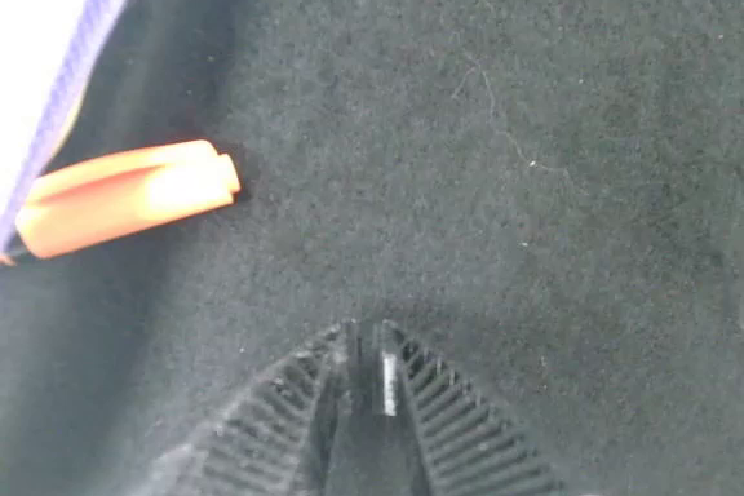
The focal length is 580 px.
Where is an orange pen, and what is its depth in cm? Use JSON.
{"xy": [110, 196], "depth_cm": 13.2}
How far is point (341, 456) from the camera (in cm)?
13.7
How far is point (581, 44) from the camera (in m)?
0.155
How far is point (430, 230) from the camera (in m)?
0.151
